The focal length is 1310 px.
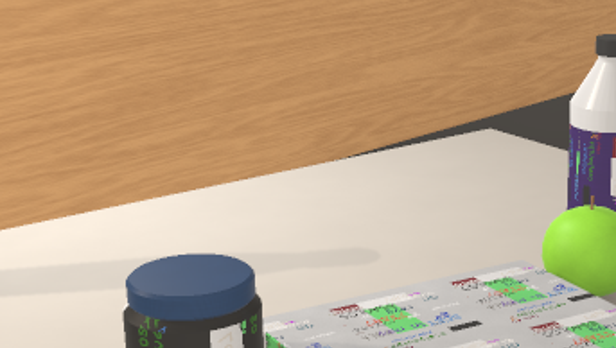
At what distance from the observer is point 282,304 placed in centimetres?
96.2

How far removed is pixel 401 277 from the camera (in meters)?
1.006

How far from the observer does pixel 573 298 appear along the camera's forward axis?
2.808 feet

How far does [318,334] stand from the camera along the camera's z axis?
2.673 feet

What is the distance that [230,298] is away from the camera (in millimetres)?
730
